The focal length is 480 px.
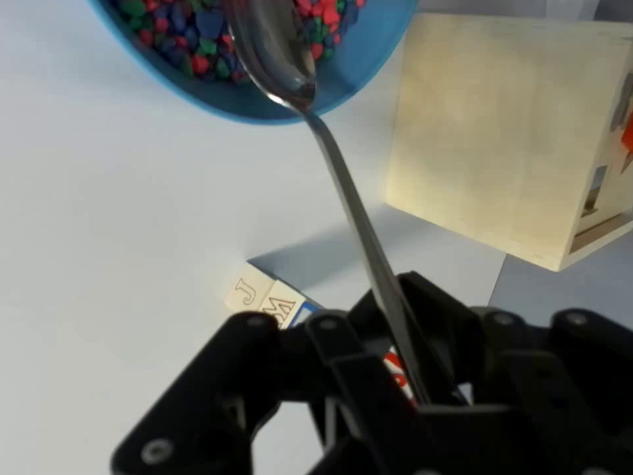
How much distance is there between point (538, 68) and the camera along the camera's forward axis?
28.3 cm

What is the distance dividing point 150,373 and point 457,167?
241 millimetres

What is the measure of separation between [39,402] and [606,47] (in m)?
0.355

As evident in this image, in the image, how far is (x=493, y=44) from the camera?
298mm

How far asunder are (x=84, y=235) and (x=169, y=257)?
50 mm

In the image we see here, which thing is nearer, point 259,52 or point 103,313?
point 259,52

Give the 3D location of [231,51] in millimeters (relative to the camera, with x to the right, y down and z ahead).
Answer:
(-37, -80, 209)

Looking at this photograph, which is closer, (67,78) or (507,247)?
(67,78)

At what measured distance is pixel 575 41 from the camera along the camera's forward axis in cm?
26.8

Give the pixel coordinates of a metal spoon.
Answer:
[349, 192]

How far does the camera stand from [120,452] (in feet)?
0.264

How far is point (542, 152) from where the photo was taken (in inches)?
11.42

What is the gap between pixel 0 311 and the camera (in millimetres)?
225

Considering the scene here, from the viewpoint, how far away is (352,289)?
40.0cm

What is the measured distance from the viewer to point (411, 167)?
0.359 metres

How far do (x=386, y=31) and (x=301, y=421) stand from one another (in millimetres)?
197

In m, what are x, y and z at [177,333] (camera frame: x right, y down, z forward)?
(-0.086, 0.060, 0.299)

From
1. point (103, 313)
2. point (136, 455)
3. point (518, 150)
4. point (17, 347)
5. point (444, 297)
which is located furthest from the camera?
point (518, 150)
